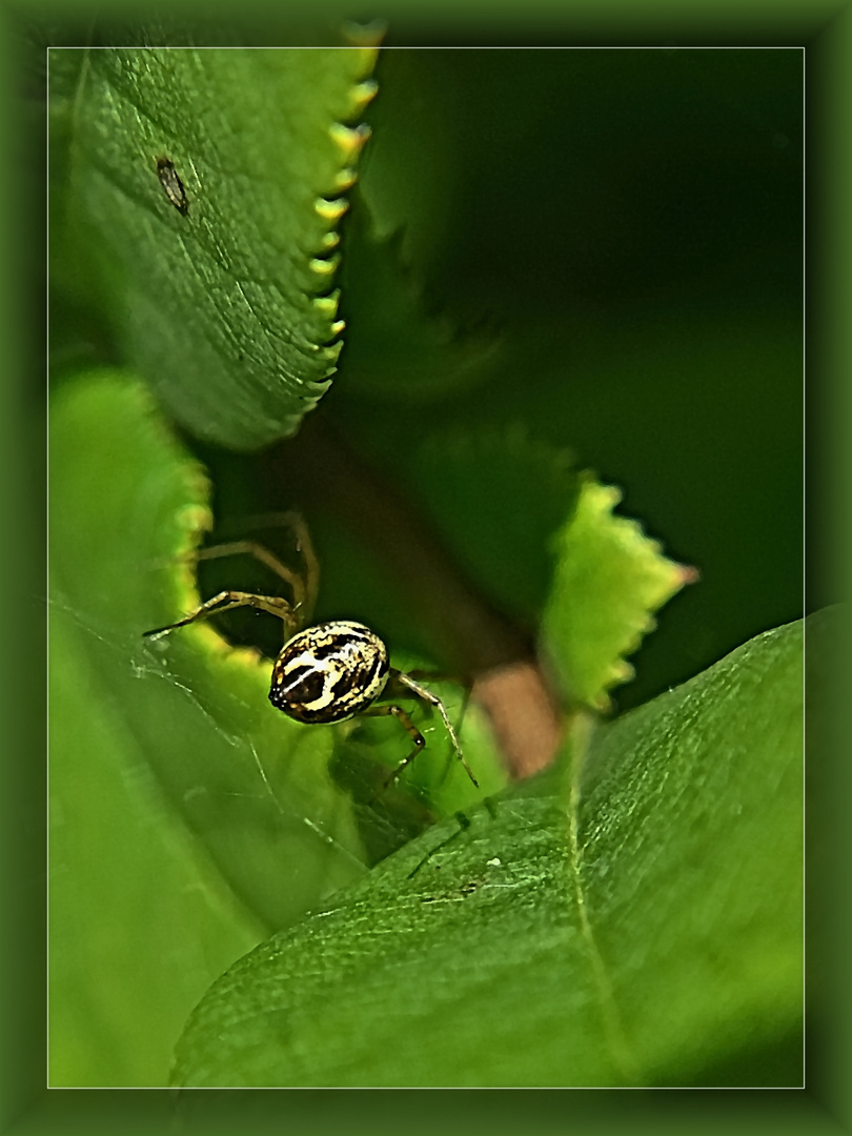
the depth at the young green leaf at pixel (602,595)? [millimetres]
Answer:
That's 56 millimetres.
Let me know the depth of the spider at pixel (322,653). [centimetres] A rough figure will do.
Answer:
Estimated at 6 centimetres.
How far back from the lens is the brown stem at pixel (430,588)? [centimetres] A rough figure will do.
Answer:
Maybe 6 centimetres.
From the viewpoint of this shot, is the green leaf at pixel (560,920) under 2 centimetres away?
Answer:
No
